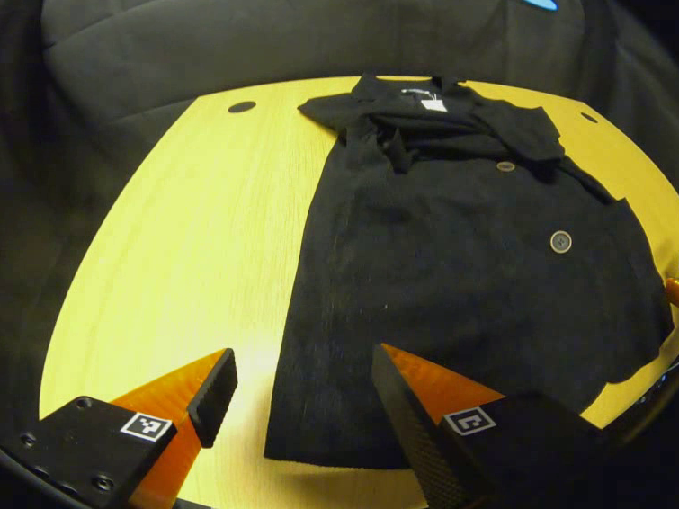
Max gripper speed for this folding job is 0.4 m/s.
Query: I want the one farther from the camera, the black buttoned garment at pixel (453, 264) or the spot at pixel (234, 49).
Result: spot at pixel (234, 49)
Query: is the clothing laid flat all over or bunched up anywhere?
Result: The lower part is spread fairly flat, but the top part near the collar is folded over and bunched up.
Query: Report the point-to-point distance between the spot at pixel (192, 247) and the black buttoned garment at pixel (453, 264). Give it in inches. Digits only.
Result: 8.6
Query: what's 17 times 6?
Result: 17 times 6 is 102.
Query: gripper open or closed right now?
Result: The gripper is open, with a clear gap between its two jaws.
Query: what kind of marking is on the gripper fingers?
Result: Each finger has a small square black-and-white fiducial-style tag on it.
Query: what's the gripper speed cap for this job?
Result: The gripper speed is capped at 0.4 m/s.
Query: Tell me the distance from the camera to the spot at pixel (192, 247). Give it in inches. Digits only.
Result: 8.9
